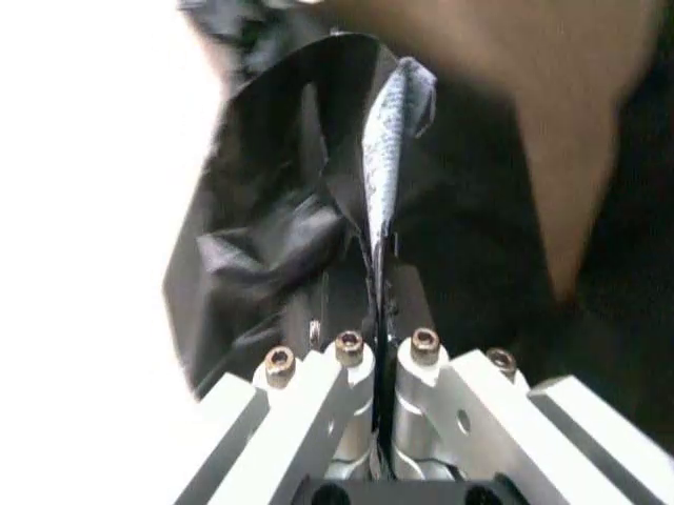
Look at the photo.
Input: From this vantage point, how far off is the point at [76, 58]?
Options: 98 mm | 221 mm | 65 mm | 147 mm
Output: 221 mm
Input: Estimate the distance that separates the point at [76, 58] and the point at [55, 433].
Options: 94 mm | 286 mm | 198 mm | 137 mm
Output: 198 mm
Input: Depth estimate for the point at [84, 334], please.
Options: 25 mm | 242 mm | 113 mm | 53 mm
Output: 242 mm
